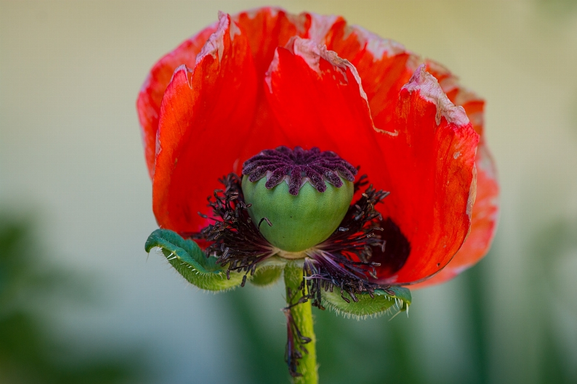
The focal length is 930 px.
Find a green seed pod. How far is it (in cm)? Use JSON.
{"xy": [296, 213], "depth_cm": 13.4}
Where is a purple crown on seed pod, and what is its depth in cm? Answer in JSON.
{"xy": [299, 168], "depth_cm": 13.7}
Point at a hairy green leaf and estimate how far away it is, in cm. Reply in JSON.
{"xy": [192, 261], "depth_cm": 13.2}
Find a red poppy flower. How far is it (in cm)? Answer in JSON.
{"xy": [326, 113], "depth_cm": 14.8}
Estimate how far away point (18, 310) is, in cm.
20.3
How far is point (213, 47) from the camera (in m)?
0.135
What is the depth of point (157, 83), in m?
0.152
